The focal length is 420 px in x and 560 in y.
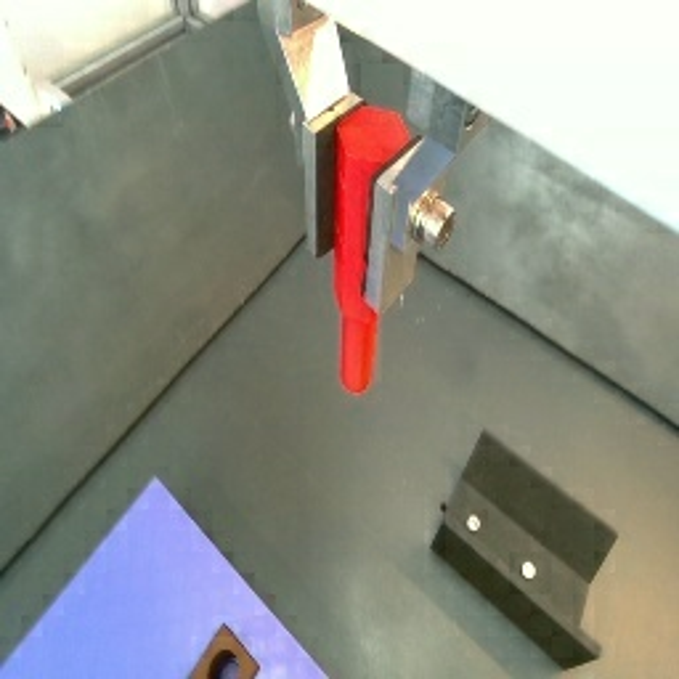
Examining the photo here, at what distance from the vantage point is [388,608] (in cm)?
33.4

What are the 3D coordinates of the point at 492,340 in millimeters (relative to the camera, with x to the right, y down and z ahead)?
(180, -1, 465)

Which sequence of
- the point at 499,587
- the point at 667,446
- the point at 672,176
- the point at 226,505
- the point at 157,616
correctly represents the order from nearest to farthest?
the point at 672,176 → the point at 157,616 → the point at 499,587 → the point at 226,505 → the point at 667,446

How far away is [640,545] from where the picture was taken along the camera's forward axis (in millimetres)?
364

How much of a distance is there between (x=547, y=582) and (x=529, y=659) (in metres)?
0.049

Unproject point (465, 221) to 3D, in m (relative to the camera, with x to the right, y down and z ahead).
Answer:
(0.159, -0.108, 0.492)

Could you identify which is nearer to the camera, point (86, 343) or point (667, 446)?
point (86, 343)

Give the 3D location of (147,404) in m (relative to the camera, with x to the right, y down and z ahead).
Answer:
(-0.179, 0.045, 0.403)

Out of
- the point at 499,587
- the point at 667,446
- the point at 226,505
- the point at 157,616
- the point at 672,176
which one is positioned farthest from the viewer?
the point at 667,446

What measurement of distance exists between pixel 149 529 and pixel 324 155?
260mm

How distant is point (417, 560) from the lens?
0.352 metres

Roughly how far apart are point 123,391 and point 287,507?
17.6 centimetres

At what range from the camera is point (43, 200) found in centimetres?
35.2

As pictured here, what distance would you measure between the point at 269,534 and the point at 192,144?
30.4 centimetres

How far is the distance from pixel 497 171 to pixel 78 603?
0.487m

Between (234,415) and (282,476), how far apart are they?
6.9cm

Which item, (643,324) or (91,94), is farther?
(643,324)

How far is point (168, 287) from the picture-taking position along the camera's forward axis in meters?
0.418

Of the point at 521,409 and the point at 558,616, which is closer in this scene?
the point at 558,616

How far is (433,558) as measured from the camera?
1.159 ft

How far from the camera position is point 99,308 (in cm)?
37.8

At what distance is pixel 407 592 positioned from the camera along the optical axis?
34.0cm

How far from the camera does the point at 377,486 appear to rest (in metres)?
0.382
